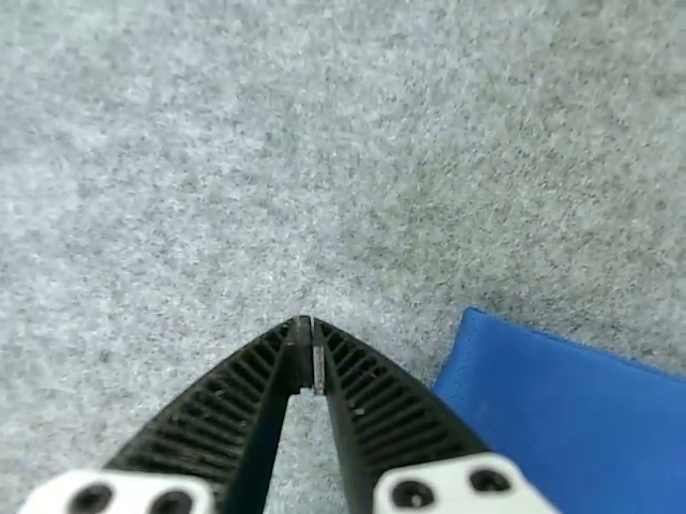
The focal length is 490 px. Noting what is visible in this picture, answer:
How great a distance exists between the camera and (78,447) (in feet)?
0.534

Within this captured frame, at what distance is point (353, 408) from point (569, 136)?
104 mm

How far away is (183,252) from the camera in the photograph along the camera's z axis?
0.151 m

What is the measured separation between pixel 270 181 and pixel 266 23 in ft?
0.142

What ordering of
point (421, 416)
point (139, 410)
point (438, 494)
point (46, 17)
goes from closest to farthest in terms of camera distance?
point (438, 494) < point (421, 416) < point (46, 17) < point (139, 410)

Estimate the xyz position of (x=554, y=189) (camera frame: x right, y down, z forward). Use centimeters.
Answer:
(6.8, -1.9, 14.7)

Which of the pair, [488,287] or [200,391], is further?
[488,287]

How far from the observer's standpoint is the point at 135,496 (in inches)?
2.81

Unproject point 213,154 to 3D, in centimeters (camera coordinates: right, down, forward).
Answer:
(-3.4, -2.9, 14.4)

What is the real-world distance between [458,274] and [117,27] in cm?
12.0

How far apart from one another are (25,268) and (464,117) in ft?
0.461

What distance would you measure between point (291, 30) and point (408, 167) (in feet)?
0.165

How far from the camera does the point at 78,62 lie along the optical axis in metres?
0.136

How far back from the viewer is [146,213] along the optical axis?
148mm

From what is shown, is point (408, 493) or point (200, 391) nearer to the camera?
point (408, 493)

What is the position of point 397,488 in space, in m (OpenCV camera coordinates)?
(0.010, 0.035, 0.073)

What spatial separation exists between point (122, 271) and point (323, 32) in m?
0.093

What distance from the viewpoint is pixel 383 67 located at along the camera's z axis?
137 millimetres

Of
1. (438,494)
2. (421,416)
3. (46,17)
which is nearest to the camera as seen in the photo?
(438,494)

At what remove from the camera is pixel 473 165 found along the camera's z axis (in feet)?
0.475

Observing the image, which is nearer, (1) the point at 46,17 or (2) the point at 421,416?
(2) the point at 421,416

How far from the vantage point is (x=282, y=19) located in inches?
5.30

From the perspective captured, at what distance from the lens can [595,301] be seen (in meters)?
0.153
